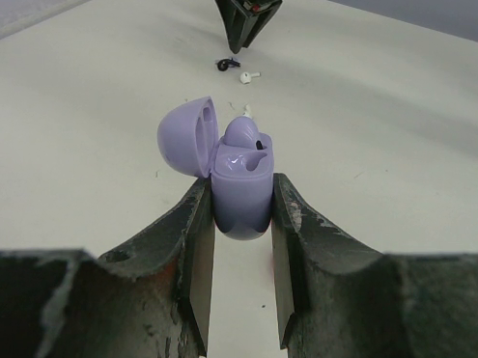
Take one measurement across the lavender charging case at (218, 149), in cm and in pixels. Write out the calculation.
Actual size ≈ 4.6 cm
Edge pixels: (183, 105), (270, 215)
Size in pixels = √((270 - 183)² + (215 - 105)²) = 140 px
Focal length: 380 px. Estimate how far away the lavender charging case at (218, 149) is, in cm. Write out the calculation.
Distance from the camera = focal length × actual size / size in pixels = 380 × 4.6 / 140 = 12.5 cm
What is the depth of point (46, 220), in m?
0.347
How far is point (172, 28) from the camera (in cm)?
62.0
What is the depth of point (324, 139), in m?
0.435
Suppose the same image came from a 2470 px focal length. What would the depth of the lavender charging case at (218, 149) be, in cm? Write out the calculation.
Distance from the camera = focal length × actual size / size in pixels = 2470 × 4.6 / 140 = 81.2 cm
